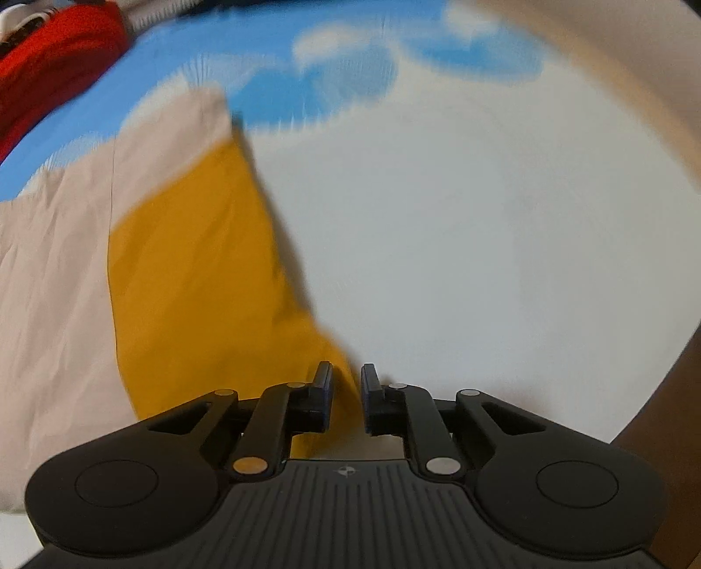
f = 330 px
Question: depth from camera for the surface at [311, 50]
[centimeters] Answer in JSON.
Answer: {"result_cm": 39.6}

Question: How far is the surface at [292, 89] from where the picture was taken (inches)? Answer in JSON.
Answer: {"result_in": 13.6}

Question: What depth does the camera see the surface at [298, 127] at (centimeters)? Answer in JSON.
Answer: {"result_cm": 31.0}

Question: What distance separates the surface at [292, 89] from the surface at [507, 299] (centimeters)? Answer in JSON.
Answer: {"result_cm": 34.1}

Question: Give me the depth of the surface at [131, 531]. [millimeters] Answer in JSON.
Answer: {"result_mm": 33}

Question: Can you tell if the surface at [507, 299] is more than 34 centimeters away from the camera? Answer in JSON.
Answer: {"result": false}

